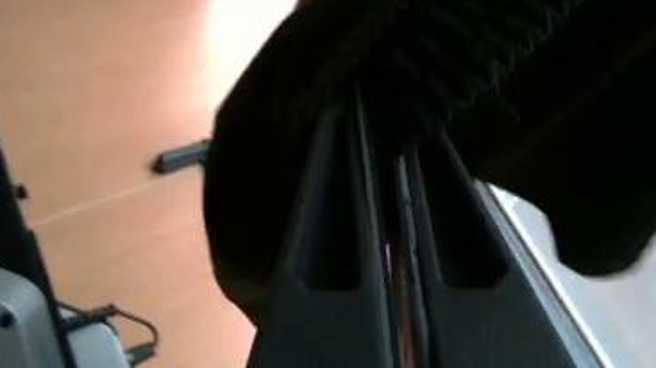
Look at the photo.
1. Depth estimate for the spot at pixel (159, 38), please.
1250 mm
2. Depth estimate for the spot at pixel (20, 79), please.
1121 mm
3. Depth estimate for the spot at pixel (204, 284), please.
1073 mm
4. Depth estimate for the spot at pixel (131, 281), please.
1034 mm
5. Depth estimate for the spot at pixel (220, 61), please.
1263 mm
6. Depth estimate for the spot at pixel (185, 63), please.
1239 mm
